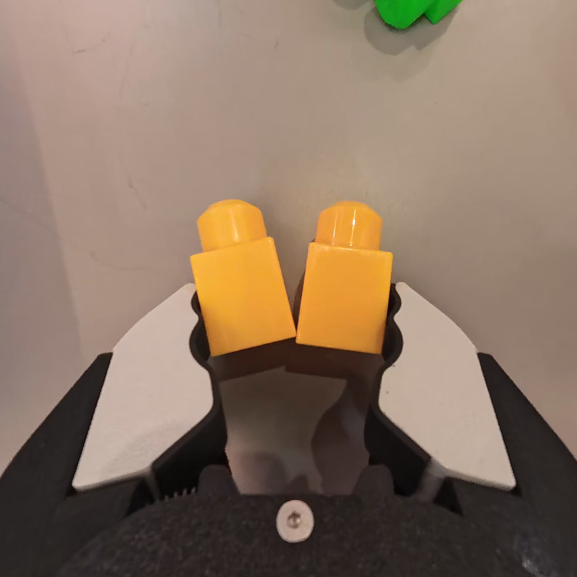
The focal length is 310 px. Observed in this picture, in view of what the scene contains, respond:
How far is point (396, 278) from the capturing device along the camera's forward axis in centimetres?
14.3

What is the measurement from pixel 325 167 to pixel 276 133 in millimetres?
29

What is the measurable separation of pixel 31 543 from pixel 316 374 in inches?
4.09

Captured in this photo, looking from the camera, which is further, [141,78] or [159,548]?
[141,78]

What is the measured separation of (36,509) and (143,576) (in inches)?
1.05

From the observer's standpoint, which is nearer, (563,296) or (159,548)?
(159,548)

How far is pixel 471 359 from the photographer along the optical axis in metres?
0.082

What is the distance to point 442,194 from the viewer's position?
149 mm

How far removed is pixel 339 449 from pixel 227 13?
0.219 metres

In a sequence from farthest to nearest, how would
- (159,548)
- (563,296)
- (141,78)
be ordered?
(141,78) → (563,296) → (159,548)

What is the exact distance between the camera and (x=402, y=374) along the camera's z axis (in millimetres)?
78

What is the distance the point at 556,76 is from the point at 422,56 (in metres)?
0.068

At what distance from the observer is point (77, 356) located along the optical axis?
0.468 feet

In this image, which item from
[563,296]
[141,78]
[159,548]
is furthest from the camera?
[141,78]

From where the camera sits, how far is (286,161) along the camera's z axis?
154 millimetres

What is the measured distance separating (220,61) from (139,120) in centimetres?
5.0

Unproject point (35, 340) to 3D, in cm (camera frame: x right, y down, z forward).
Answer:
(-11.5, 2.4, 14.4)

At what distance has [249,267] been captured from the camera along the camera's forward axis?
11.4 centimetres

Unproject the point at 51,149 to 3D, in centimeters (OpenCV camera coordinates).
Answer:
(-11.4, -6.6, 15.9)

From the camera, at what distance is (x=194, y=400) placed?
0.073m

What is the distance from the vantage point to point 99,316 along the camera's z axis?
145 millimetres

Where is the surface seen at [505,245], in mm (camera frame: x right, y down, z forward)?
(104, -20, 143)
